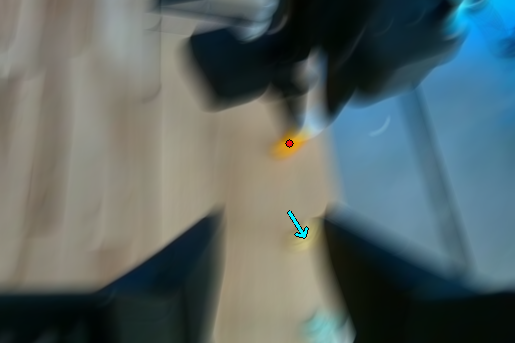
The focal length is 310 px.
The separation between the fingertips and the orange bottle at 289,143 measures 23.6 cm.
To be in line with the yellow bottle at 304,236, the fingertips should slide 4.9 cm to the right.
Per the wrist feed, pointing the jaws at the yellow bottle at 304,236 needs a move down.
